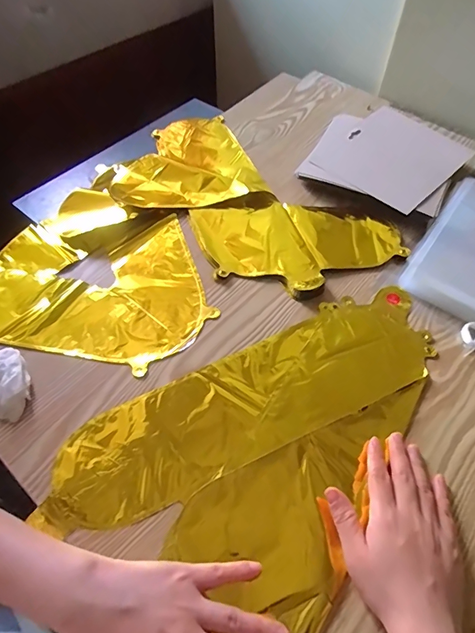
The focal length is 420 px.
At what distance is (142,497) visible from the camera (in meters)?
0.38

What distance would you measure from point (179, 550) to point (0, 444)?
0.662 ft

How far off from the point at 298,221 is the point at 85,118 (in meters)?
0.82

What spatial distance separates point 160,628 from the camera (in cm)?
29.6

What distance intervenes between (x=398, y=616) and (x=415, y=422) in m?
0.17

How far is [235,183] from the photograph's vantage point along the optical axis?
0.62 metres

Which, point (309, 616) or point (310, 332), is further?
point (310, 332)

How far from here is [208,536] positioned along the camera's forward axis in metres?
0.36

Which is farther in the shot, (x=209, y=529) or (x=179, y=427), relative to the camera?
(x=179, y=427)

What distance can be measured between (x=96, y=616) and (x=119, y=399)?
187 millimetres

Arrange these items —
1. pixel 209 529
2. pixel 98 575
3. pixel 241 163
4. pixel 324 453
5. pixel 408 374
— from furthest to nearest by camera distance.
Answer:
1. pixel 241 163
2. pixel 408 374
3. pixel 324 453
4. pixel 209 529
5. pixel 98 575

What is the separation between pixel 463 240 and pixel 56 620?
1.846 feet

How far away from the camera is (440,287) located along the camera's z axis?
51.4 cm

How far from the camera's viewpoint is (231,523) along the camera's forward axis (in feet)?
1.21

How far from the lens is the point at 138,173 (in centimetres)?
64.1

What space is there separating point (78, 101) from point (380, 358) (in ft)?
3.28

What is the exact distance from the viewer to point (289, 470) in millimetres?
391

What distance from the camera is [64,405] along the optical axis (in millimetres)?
433

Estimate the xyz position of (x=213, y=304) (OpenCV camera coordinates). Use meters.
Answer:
(-0.029, -0.016, 0.506)

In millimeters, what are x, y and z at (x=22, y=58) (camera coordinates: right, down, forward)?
(-532, -638, 1002)

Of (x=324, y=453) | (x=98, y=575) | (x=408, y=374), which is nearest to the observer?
(x=98, y=575)

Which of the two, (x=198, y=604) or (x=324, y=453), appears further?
(x=324, y=453)

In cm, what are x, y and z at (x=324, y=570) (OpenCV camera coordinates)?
(6.9, 20.4, 34.8)
